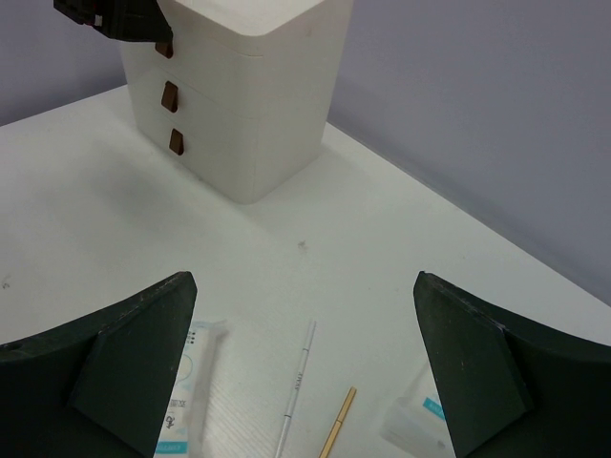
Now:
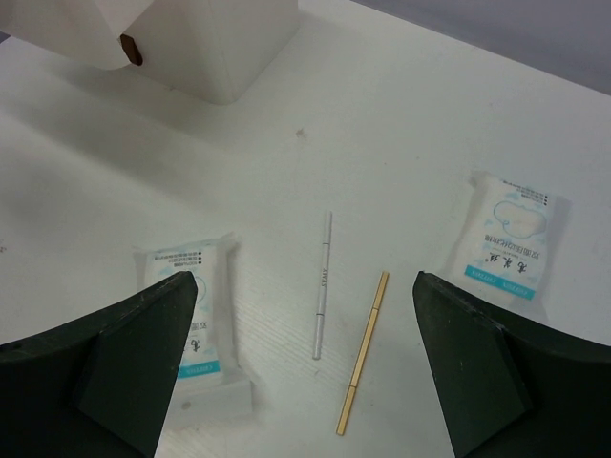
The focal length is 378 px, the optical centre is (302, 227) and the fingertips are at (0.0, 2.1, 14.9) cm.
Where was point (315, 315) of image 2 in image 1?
[283, 416]
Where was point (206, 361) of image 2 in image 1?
[176, 440]
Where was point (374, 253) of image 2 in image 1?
[347, 367]
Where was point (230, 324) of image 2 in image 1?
[204, 408]
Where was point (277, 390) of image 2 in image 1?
out of view
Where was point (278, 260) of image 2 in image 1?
[260, 355]
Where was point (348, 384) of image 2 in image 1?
out of view
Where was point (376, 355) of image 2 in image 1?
out of view
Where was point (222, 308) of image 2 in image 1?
[202, 390]
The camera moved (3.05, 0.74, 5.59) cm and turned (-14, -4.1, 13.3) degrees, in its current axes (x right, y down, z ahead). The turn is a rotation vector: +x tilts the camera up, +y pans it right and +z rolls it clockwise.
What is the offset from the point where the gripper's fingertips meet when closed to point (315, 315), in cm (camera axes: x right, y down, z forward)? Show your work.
In image 1: (283, 416)
Lens distortion: small
With the camera's turn undone = (283, 416) rotated by (14, 4.1, -13.3) degrees = (341, 309)
Disparity in x = 341 - 315 = 26 px
Pixels from centre = 341 - 302 = 39 px
Depth = (focal length * move right - pixels from centre * move ahead) / disparity = (378 * 3.05 - 39 * 5.59) / 26 = (1152.9 - 218.01) / 26 = 934.89 / 26 = 36.0 cm
Right of the camera = (x - centre x) * depth / focal length = (315 - 302) * 36.0 / 378 = 1.2 cm
Down from the camera = (y - centre y) * depth / focal length = (315 - 227) * 36.0 / 378 = 8.4 cm
Offset = (right, down, depth) - fingertips = (1.2, 8.4, 36.0) - (0.0, 2.1, 14.9) = (1.2, 6.3, 21.1) cm
Is that point where the fingertips would close? no
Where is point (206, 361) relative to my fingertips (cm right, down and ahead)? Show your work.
In image 1: (176, 440)
Lens distortion: small
With the camera's turn undone = (176, 440) rotated by (14, 4.1, -13.3) degrees = (252, 346)
Disparity in x = 252 - 206 = 46 px
Pixels from centre = 252 - 302 = -50 px
Depth = (focal length * move right - pixels from centre * move ahead) / disparity = (378 * 3.05 - (-50) * 5.59) / 46 = (1152.9 - (-279.5)) / 46 = 1432.4 / 46 = 31.1 cm
Right of the camera = (x - centre x) * depth / focal length = (206 - 302) * 31.1 / 378 = -7.9 cm
Down from the camera = (y - centre y) * depth / focal length = (361 - 227) * 31.1 / 378 = 11.0 cm
Offset = (right, down, depth) - fingertips = (-7.9, 11.0, 31.1) - (0.0, 2.1, 14.9) = (-7.9, 8.9, 16.2) cm
Is that point where the fingertips would close? no
